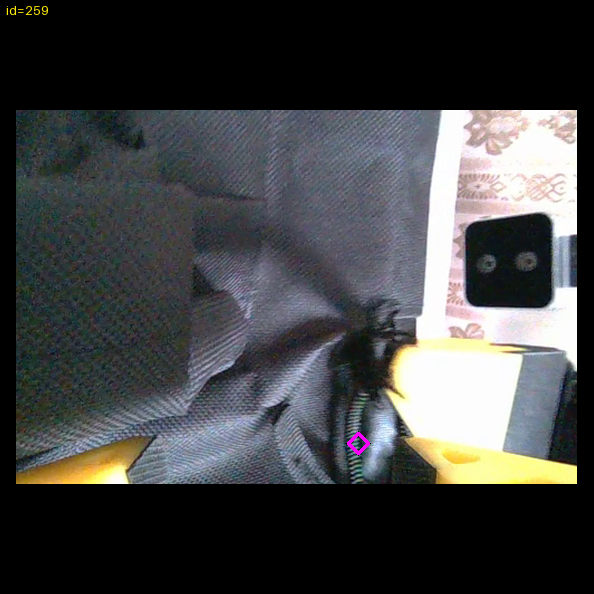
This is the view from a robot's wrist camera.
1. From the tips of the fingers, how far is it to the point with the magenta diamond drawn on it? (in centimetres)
About 4.0 cm
